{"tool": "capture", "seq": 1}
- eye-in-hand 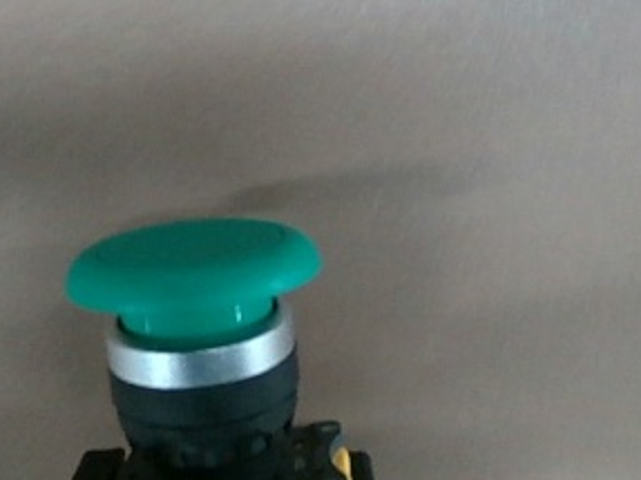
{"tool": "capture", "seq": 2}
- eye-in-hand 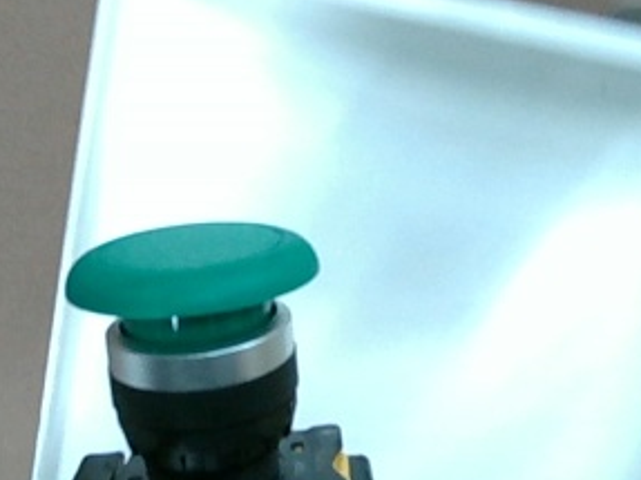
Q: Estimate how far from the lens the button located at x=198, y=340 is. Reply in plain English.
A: Close to 12.5 centimetres.
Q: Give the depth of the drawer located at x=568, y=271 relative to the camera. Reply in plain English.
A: About 28.2 centimetres.
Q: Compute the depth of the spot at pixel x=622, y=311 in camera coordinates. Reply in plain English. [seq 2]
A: The depth is 28.6 centimetres.
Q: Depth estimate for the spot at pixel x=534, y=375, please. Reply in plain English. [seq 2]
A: Its depth is about 29.3 centimetres.
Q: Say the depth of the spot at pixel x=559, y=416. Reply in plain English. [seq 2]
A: Roughly 29.8 centimetres from the viewpoint.
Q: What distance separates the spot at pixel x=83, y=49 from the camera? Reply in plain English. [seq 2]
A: Its depth is about 28.1 centimetres.
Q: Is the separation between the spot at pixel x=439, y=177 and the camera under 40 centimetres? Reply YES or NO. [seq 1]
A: YES
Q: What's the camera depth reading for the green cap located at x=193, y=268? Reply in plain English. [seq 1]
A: Its depth is about 12.2 centimetres.
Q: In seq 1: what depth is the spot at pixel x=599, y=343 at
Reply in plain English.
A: Close to 17.6 centimetres.
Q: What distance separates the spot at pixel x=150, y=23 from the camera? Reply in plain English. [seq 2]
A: That's 26.6 centimetres.
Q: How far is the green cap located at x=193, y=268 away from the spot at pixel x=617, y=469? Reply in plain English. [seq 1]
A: Just about 10.8 centimetres.
